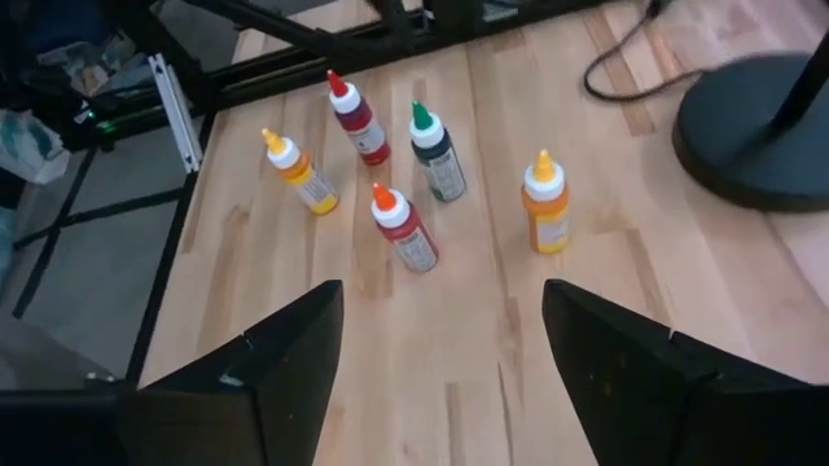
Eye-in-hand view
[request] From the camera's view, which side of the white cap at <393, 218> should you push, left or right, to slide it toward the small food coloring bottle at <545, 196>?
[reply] Left
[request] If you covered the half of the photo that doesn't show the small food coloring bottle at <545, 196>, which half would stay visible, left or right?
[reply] Right
